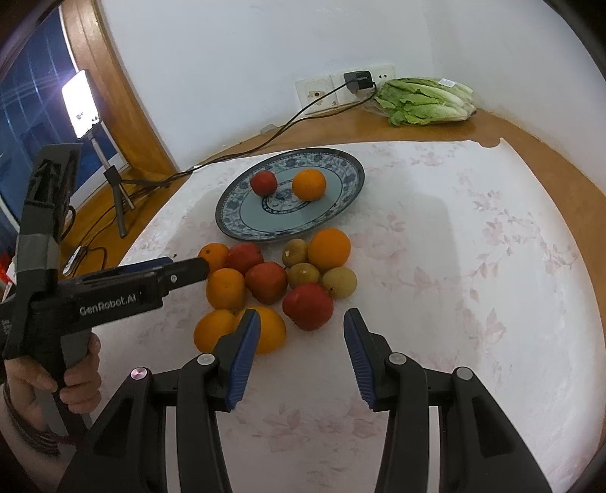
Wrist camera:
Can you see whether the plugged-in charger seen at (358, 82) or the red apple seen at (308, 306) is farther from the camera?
The plugged-in charger is farther.
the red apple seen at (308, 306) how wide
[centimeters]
I'd say 3.0 cm.
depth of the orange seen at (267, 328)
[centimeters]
The depth is 14.5 cm.
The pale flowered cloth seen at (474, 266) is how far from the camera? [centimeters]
Somewhere near 15.0 cm.
